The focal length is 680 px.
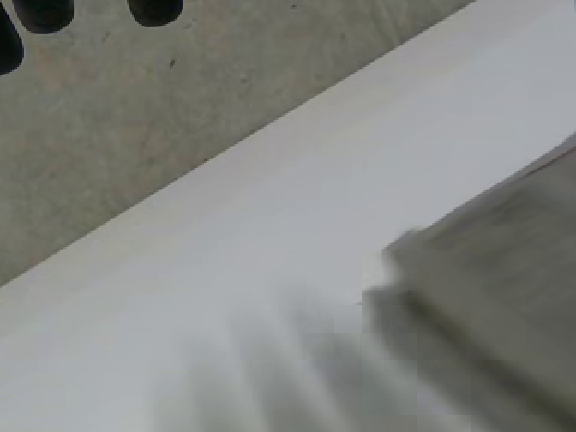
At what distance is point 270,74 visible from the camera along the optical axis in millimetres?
671

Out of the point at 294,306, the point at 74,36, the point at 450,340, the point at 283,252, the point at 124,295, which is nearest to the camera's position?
the point at 450,340

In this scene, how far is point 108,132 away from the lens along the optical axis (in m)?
0.65

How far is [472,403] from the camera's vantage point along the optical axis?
0.21 meters

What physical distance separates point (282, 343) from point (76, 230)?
0.42 meters

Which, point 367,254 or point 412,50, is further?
point 412,50

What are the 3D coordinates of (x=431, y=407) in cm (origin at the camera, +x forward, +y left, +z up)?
(22.3, -4.7, -6.3)

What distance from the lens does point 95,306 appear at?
1.509ft

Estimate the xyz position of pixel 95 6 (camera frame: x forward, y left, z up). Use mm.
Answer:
(612, 177, 193)

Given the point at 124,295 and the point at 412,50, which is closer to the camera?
the point at 124,295

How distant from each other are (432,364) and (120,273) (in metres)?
0.31

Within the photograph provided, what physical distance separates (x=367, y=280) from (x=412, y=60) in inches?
13.82

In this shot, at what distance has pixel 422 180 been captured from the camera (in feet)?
1.23

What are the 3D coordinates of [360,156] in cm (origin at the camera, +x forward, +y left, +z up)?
(45.6, -4.8, 3.9)

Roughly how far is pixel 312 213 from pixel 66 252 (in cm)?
32.5

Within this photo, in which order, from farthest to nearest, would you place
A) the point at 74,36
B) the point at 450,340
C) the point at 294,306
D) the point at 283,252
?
the point at 74,36 > the point at 283,252 > the point at 294,306 > the point at 450,340

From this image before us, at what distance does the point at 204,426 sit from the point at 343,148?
26.3 centimetres

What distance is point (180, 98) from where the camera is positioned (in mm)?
655

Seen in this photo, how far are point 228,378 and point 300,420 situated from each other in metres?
0.06

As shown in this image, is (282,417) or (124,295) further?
(124,295)

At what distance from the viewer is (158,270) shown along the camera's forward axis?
461 millimetres

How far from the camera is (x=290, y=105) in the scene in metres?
0.68

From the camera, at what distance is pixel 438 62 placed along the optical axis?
0.57m
